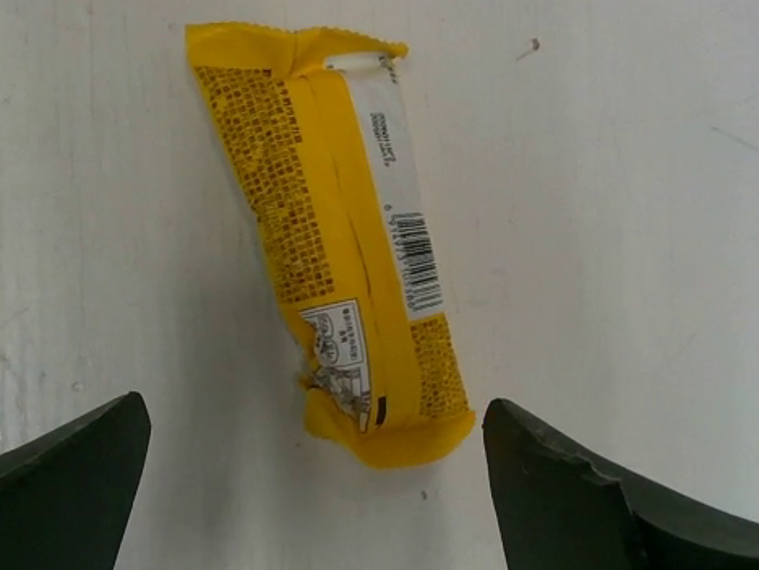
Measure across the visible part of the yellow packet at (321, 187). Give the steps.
Actual size ≈ 12.1 cm
Edges: (293, 32), (372, 465)
Size in the image = √((372 − 293)² + (465 − 32)²) = 440 px
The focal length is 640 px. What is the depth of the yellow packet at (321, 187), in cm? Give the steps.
Depth = focal length × actual size ÷ size in the image = 640 × 12.1 ÷ 440 = 17.6 cm
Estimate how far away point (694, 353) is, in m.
0.224
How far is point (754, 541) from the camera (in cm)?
6.9
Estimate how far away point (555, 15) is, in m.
0.208
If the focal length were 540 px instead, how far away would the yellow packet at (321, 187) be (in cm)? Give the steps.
Depth = focal length × actual size ÷ size in the image = 540 × 12.1 ÷ 440 = 14.8 cm
